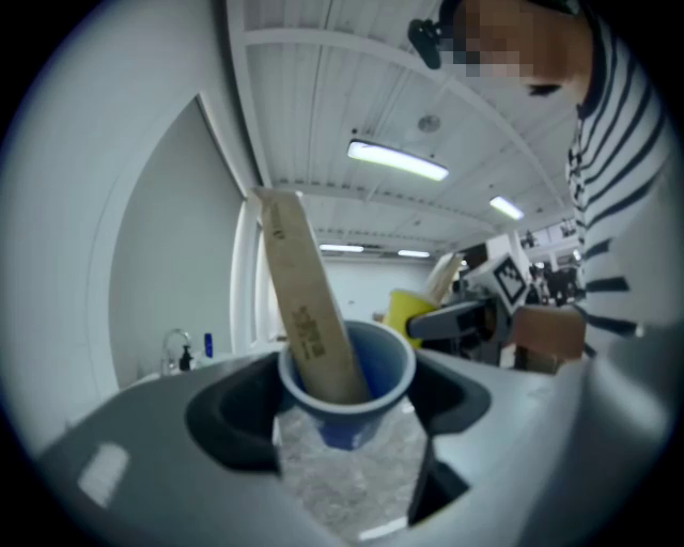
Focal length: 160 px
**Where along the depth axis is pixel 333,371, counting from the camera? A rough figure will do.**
0.1 metres

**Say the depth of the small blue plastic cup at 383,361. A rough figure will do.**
0.1 metres

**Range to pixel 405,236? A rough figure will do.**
4.5 metres

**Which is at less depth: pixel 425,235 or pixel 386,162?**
pixel 386,162

